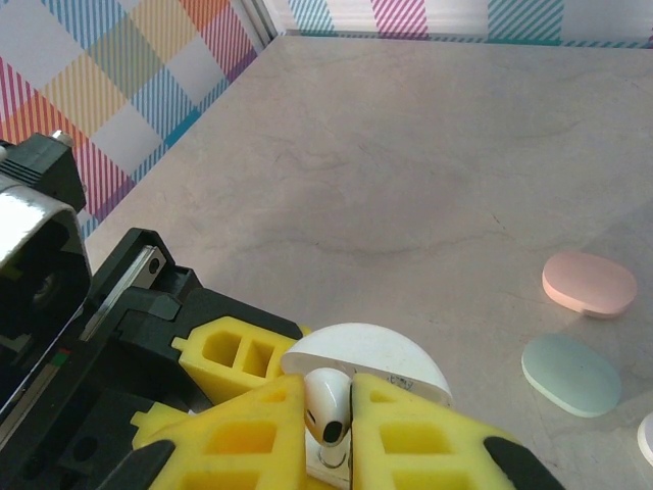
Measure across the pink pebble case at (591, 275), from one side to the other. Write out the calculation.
Physical span ≈ 4.4 cm
Edges: (582, 312), (596, 256)
Span in pixels = √((596 - 582)² + (312 - 256)²) = 58 px
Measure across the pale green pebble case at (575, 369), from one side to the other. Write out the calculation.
Physical span ≈ 4.3 cm
Edges: (552, 401), (590, 349)
Span in pixels = √((590 - 552)² + (401 - 349)²) = 64 px
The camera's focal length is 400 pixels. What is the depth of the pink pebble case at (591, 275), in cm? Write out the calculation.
Depth = focal length · physical span / span in pixels = 400 · 4.4 / 58 = 30.3 cm
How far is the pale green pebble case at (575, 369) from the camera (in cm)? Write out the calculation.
Depth = focal length · physical span / span in pixels = 400 · 4.3 / 64 = 26.9 cm
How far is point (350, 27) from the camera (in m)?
0.65
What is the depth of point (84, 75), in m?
0.58
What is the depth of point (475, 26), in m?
0.53
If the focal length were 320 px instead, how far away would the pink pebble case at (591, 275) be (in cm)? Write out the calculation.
Depth = focal length · physical span / span in pixels = 320 · 4.4 / 58 = 24.3 cm
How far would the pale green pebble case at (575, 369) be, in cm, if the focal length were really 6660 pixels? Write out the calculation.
Depth = focal length · physical span / span in pixels = 6660 · 4.3 / 64 = 447.5 cm
